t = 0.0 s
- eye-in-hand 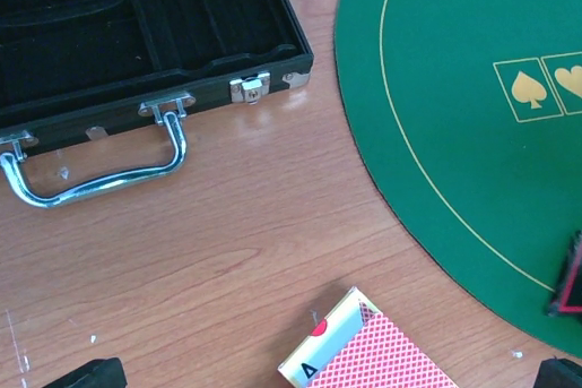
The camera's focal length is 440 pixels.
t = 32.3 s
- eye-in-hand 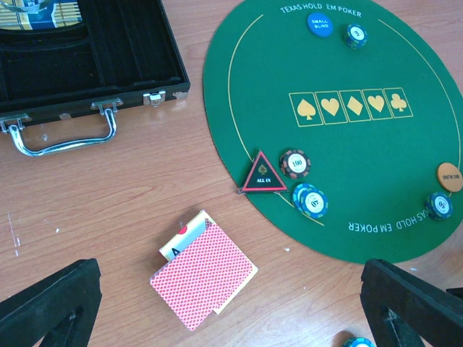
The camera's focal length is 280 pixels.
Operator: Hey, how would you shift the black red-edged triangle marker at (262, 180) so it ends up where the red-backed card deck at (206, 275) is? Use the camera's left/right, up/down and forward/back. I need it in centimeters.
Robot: left by 6.6 centimetres / down by 9.6 centimetres / back by 6.8 centimetres
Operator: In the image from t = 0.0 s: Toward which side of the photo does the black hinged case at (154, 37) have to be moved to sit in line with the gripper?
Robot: right
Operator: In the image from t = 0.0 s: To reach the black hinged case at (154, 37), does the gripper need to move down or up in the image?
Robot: up
